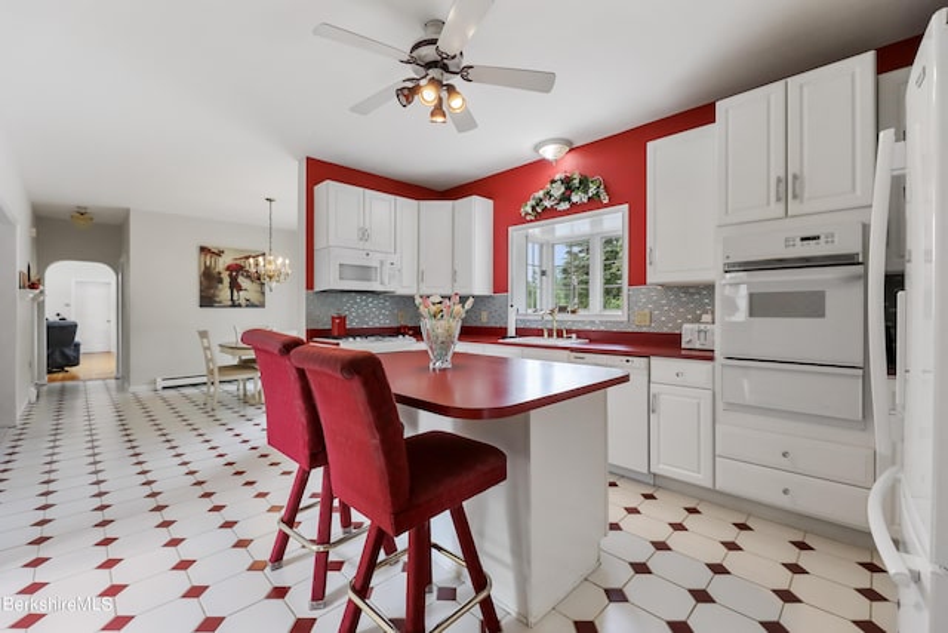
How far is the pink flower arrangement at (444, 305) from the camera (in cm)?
201.4
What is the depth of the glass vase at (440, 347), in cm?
202.5
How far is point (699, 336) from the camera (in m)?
2.951
